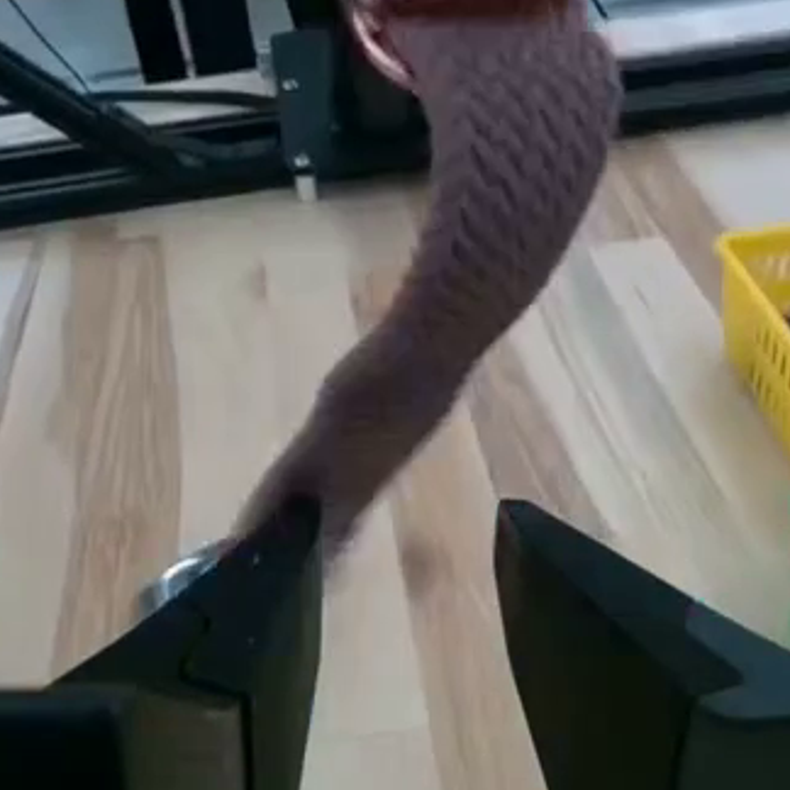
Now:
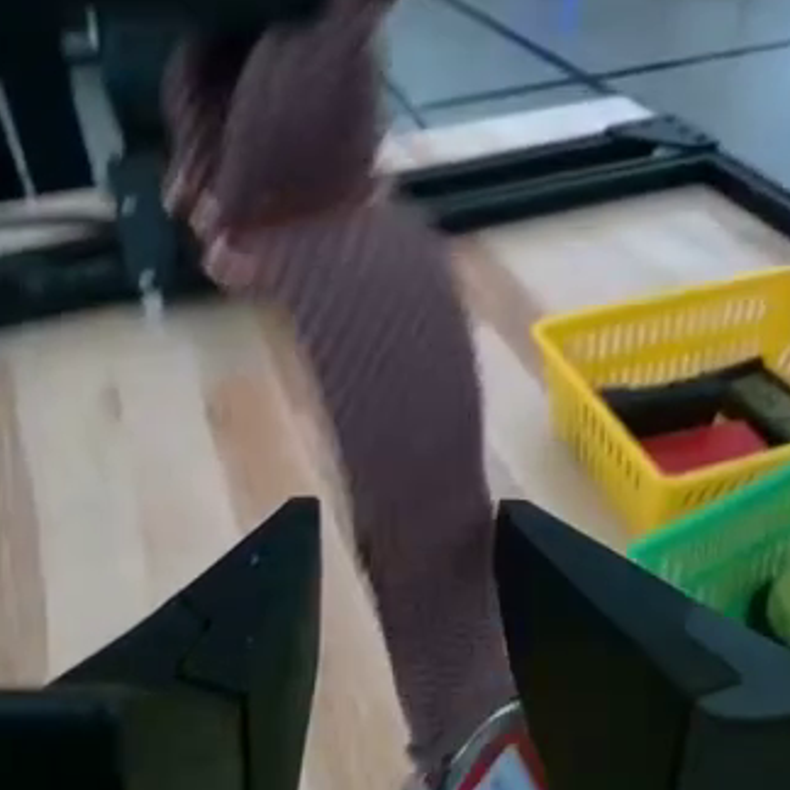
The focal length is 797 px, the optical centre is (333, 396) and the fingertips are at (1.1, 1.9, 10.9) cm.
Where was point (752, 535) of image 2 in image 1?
out of view
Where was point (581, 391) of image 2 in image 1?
[767, 315]
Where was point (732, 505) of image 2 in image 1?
out of view
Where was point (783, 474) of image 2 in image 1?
out of view
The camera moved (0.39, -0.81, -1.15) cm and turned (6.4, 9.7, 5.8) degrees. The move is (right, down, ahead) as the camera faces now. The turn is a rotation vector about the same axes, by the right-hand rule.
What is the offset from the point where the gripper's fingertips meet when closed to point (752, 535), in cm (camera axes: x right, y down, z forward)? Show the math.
Same point in image 1: out of view, so can't triangulate
Depth by eye ≈ 29.8 cm
Right of the camera = (x - centre x) * depth / focal length = (752 - 333) * 29.8 / 797 = 15.7 cm
Down from the camera = (y - centre y) * depth / focal length = (535 - 396) * 29.8 / 797 = 5.2 cm
From the fingertips = (right, down, depth) - fingertips = (15.7, 5.2, 29.8) - (1.1, 1.9, 10.9) = (14.6, 3.3, 18.9) cm
If I closed now, would that point be between the fingertips? no
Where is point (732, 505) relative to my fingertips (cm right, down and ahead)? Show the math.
Same point in image 1: out of view, so can't triangulate
Depth by eye ≈ 28.5 cm
Right of the camera = (x - centre x) * depth / focal length = (732 - 333) * 28.5 / 797 = 14.3 cm
Down from the camera = (y - centre y) * depth / focal length = (505 - 396) * 28.5 / 797 = 3.9 cm
From the fingertips = (right, down, depth) - fingertips = (14.3, 3.9, 28.5) - (1.1, 1.9, 10.9) = (13.2, 2.0, 17.6) cm
If I closed now, would that point be between the fingertips? no
